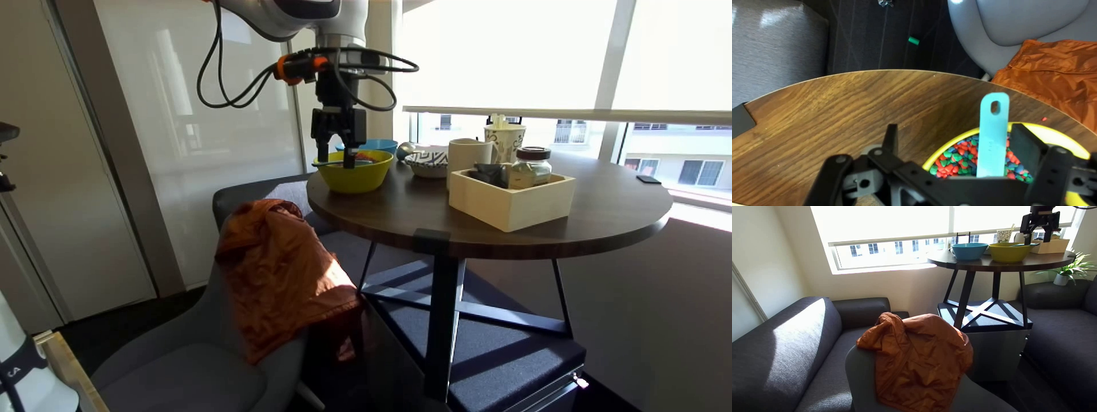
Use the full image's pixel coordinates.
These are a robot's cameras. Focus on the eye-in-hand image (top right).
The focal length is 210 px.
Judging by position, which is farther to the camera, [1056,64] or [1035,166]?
[1056,64]

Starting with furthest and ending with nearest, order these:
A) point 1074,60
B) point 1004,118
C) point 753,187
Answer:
1. point 1074,60
2. point 753,187
3. point 1004,118

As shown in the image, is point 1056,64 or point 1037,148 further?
point 1056,64

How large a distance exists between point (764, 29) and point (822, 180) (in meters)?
0.97

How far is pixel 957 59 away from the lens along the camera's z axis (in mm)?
1219

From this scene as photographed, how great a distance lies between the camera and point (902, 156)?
239 millimetres

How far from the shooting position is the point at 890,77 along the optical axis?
222 millimetres

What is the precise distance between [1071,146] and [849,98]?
8.41 inches

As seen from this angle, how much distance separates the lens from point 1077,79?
0.63 m

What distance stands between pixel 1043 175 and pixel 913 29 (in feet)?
3.87

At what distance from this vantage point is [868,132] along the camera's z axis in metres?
0.23

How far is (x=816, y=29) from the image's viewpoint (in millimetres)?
972

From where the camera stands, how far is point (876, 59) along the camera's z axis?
1.21 m

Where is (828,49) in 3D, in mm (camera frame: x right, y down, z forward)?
(-497, -312, 1191)

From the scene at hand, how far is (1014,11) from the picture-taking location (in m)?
0.82

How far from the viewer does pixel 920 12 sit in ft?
3.81

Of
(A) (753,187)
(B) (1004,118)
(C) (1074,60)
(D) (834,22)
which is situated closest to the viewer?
(B) (1004,118)

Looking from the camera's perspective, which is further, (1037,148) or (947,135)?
(947,135)

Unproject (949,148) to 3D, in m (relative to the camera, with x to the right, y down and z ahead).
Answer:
(0.031, 0.042, 0.197)

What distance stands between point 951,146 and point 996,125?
5.1cm

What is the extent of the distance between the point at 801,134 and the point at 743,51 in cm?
83.0

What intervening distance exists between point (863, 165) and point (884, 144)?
1.9cm

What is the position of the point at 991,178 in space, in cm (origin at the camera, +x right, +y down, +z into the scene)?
(3.4, 3.4, 9.6)
